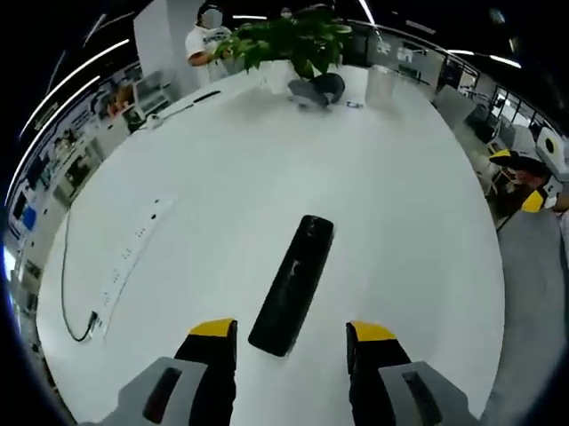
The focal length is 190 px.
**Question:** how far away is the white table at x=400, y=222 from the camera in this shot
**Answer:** In this image, the depth of the white table at x=400, y=222 is roughly 228 mm.

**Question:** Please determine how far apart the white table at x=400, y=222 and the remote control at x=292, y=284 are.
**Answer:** The white table at x=400, y=222 and the remote control at x=292, y=284 sit about 167 mm from each other.

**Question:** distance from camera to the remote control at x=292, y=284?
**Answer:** The remote control at x=292, y=284 is at a depth of 179 mm.

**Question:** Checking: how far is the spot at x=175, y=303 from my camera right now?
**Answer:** The distance between the lens and the spot at x=175, y=303 is 176 mm.

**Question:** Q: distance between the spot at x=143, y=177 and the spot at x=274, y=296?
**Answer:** The straight-line distance between the spot at x=143, y=177 and the spot at x=274, y=296 is 379 mm.

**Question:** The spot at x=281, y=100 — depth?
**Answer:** The spot at x=281, y=100 sits 452 mm from the camera.

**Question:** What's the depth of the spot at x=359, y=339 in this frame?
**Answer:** The spot at x=359, y=339 has a depth from the camera of 81 mm.

